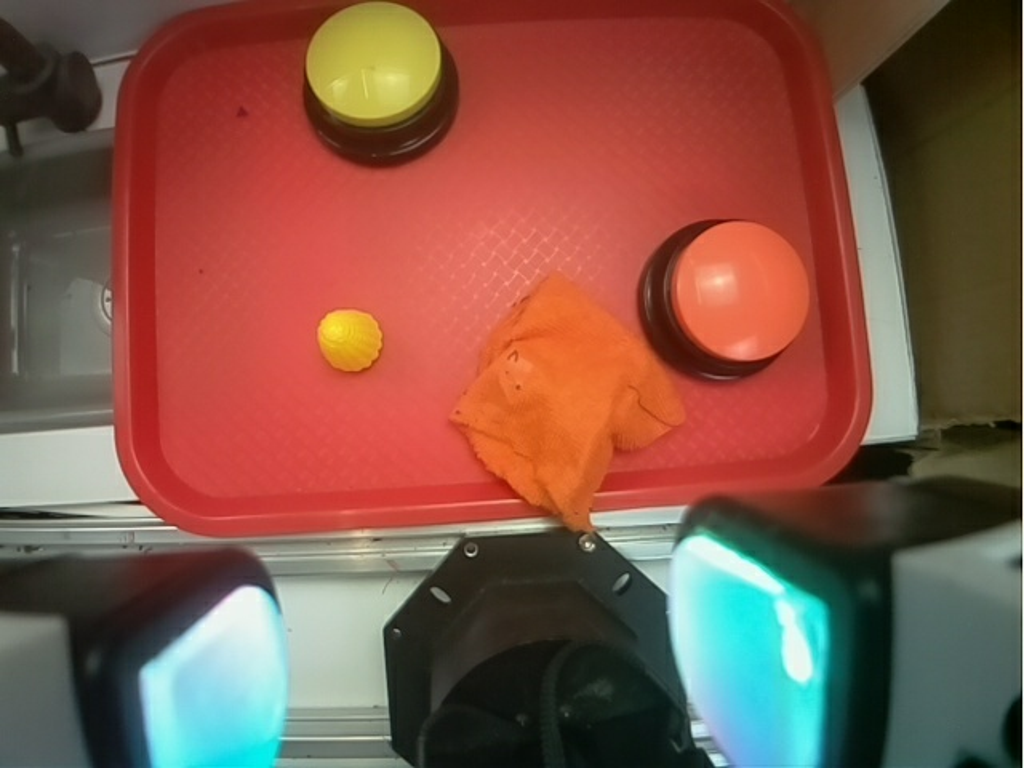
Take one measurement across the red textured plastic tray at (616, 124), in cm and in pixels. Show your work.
True size ≈ 40.4 cm
Endpoints: (115, 276), (850, 233)
Size in the image = √((850 - 115)² + (276 - 233)²) = 736 px
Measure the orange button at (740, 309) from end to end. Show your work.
True size ≈ 6.9 cm
Endpoints: (740, 221), (740, 360)
Size in the image = 360 - 221 = 139 px
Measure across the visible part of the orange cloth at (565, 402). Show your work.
True size ≈ 9.8 cm
Endpoints: (502, 477), (626, 331)
Size in the image = √((626 - 502)² + (477 - 331)²) = 192 px
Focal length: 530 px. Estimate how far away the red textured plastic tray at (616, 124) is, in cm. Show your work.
Distance = focal length × true size / size in the image = 530 × 40.4 / 736 = 29.1 cm
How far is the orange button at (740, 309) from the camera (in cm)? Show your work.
Distance = focal length × true size / size in the image = 530 × 6.9 / 139 = 26.3 cm
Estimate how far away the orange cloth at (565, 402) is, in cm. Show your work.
Distance = focal length × true size / size in the image = 530 × 9.8 / 192 = 27.1 cm
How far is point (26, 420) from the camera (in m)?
0.294
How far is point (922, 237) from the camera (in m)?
0.279
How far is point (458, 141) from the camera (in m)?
0.298
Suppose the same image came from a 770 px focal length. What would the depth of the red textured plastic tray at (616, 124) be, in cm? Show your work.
Distance = focal length × true size / size in the image = 770 × 40.4 / 736 = 42.3 cm
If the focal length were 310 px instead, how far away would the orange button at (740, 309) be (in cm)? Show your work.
Distance = focal length × true size / size in the image = 310 × 6.9 / 139 = 15.4 cm
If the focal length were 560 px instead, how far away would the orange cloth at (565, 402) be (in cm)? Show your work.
Distance = focal length × true size / size in the image = 560 × 9.8 / 192 = 28.6 cm
